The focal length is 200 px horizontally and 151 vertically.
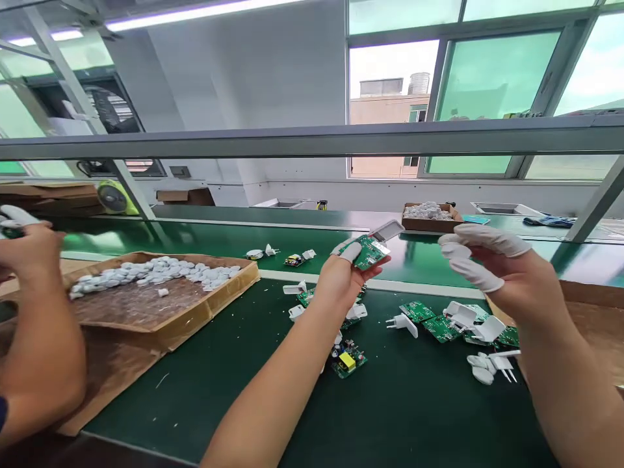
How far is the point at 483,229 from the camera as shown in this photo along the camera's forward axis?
131 mm

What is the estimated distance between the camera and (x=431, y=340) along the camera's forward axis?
12.47 inches

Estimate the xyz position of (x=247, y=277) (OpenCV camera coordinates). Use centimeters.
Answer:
(-15.0, 14.0, 53.3)

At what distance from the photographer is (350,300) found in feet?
0.763

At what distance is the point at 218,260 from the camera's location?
63.6cm

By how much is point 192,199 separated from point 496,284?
11.510 feet

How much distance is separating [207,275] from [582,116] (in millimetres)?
843

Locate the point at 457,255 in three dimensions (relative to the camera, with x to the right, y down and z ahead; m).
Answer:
(0.115, 0.023, 0.143)

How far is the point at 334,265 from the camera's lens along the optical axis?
0.237 metres

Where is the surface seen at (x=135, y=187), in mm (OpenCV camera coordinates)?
(-936, -339, 1315)

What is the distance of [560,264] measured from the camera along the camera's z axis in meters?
0.681

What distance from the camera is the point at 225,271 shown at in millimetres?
598

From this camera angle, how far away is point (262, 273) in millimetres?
615

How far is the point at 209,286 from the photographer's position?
56.8 cm

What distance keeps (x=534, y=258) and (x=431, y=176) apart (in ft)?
8.075
